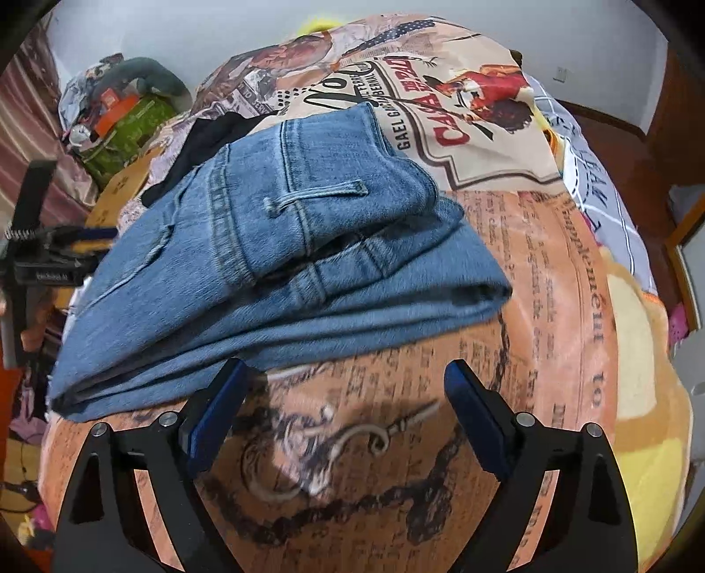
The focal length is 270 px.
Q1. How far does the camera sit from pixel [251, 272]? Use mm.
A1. ~104 mm

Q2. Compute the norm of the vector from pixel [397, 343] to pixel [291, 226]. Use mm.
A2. ~76 mm

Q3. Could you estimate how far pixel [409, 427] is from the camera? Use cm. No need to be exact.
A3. ~11 cm

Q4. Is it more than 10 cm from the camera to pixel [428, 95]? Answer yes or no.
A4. yes

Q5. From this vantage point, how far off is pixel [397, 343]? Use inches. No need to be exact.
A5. ~5 in

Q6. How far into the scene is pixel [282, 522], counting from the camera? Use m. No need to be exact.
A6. ~0.08 m

